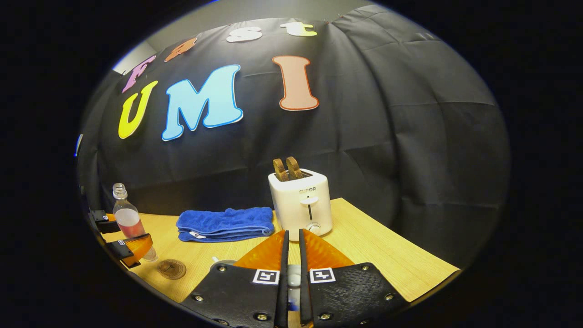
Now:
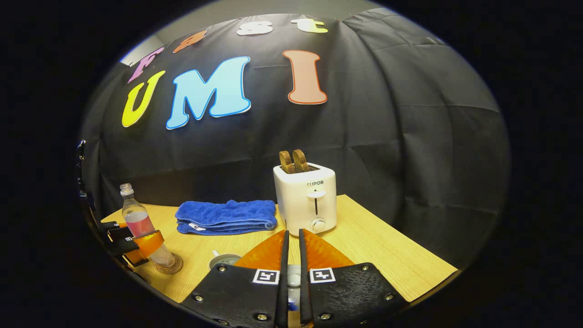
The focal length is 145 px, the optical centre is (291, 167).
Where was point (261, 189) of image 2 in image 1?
[258, 197]
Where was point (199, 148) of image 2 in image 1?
[195, 158]
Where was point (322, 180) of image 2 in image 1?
[314, 186]
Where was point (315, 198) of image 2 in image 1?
[308, 205]
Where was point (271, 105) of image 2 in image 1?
[263, 113]
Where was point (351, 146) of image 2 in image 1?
[345, 150]
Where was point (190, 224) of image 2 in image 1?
[191, 232]
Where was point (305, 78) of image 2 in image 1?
[296, 83]
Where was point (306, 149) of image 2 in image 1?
[299, 155]
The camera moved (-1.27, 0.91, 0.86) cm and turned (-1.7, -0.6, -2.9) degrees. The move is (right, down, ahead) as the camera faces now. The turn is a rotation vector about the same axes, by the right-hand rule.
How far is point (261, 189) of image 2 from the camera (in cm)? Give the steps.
In image 1: (258, 197)
Lens distortion: small
Without the rotation = (258, 197) rotated by (1.7, 0.6, 2.9) degrees = (258, 191)
Disparity in x = 258 - 261 = -3 px, too small to triangulate
Depth by eye ≈ 50.2 cm
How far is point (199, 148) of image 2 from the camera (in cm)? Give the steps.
In image 1: (195, 158)
Lens distortion: too large to triangulate
Depth by eye ≈ 42.9 cm
